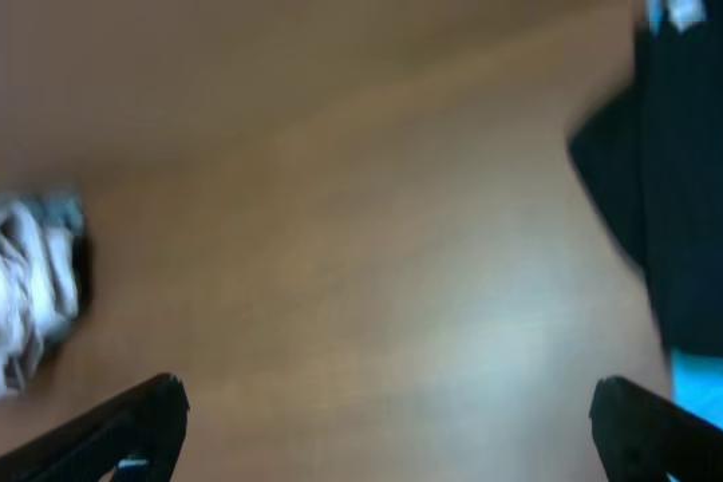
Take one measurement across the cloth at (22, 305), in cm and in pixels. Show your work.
Real span ~ 28.7 cm
Opposite edges: (22, 201), (22, 390)
Apparent span = 390 - 201 = 189 px
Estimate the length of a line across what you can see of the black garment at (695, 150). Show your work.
Real span ~ 33.4 cm
Opposite edges: (695, 26), (695, 352)
Apparent span = 352 - 26 = 326 px
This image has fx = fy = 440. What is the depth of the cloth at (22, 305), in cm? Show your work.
Depth = focal length * real span / apparent span = 440 * 28.7 / 189 = 66.8 cm
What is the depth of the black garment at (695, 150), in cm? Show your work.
Depth = focal length * real span / apparent span = 440 * 33.4 / 326 = 45.1 cm
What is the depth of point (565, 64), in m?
0.52
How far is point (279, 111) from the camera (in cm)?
65.5
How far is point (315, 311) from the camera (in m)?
0.55
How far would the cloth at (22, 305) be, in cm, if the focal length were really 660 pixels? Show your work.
Depth = focal length * real span / apparent span = 660 * 28.7 / 189 = 100.2 cm
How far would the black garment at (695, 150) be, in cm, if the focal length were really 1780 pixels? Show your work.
Depth = focal length * real span / apparent span = 1780 * 33.4 / 326 = 182.4 cm
